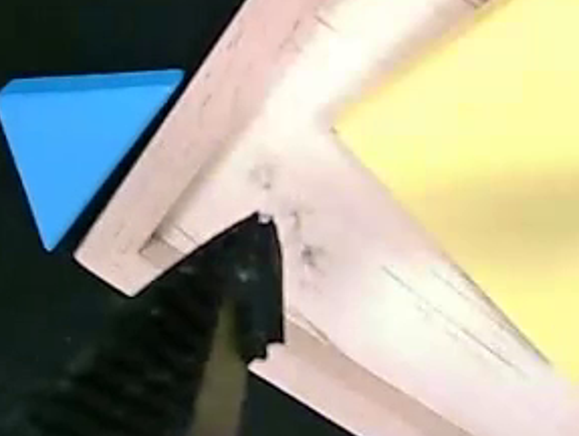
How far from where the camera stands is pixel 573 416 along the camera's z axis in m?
0.202

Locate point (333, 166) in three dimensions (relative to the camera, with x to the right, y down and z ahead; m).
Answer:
(0.009, -0.010, 0.176)

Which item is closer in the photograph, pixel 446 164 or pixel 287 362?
pixel 446 164

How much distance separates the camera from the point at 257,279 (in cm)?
12.1

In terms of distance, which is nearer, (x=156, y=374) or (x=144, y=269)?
(x=156, y=374)

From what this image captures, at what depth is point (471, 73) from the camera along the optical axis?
0.153m

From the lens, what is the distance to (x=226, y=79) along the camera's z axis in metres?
0.167

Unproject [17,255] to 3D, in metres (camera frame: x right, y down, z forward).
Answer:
(-0.057, 0.008, 0.200)

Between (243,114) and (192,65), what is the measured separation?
0.013 m

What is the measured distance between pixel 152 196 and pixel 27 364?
0.197ft

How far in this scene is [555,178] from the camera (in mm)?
161

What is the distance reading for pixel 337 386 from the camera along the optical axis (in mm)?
204

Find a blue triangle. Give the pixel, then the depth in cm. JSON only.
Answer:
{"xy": [79, 136], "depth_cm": 17.2}

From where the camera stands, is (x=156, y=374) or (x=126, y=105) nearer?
(x=156, y=374)

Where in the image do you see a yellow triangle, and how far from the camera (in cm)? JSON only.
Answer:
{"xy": [543, 136], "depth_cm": 15.7}

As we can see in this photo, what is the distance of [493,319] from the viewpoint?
0.192 meters

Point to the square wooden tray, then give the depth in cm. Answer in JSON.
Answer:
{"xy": [321, 13], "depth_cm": 15.8}

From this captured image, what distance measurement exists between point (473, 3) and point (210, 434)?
0.286 ft

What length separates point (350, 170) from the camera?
6.94 inches

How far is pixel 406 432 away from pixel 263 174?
0.070m
